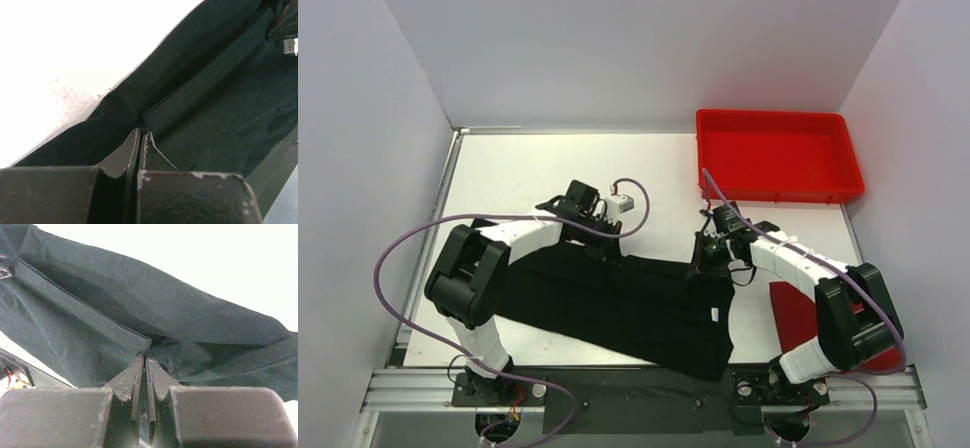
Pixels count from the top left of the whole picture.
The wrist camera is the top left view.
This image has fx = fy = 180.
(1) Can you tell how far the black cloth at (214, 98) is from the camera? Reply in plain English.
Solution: Measured from the camera, the black cloth at (214, 98) is 20.5 cm away.
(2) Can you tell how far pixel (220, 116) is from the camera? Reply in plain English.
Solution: Measured from the camera, pixel (220, 116) is 21.0 cm away.
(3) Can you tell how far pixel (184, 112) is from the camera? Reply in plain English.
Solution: Measured from the camera, pixel (184, 112) is 19.4 cm away.
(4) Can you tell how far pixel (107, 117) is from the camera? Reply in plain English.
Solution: Measured from the camera, pixel (107, 117) is 15.9 cm away.
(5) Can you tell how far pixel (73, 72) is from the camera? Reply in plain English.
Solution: Measured from the camera, pixel (73, 72) is 14.6 cm away.
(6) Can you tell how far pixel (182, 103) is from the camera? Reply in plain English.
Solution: Measured from the camera, pixel (182, 103) is 19.0 cm away.
